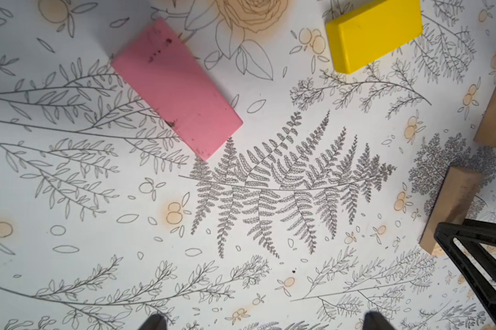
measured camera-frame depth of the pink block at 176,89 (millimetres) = 140
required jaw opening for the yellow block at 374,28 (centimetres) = 3.1
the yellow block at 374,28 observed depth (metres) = 0.174
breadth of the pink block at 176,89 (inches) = 1.1
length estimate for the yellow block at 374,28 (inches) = 2.4
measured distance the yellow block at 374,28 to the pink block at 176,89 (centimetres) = 11.5
